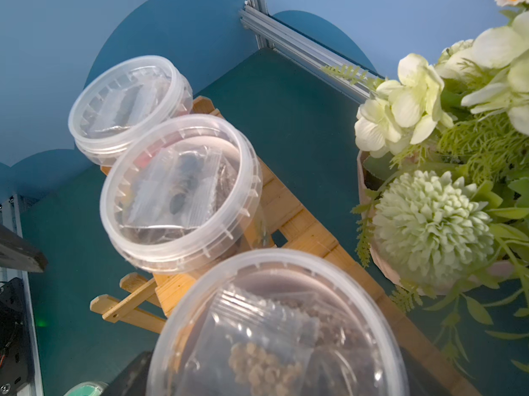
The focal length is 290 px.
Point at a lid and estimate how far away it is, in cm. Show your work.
Pixel: (174, 220)
Edge pixels: (121, 253), (244, 136)
Size in the image = sqrt((244 - 121)^2 + (253 - 136)^2) = 170 px
True size ≈ 6.5 cm
Distance from the camera = focal length * true size / size in the image = 290 * 6.5 / 170 = 11.1 cm
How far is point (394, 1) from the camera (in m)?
0.421
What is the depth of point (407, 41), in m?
0.441
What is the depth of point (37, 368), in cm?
46.2
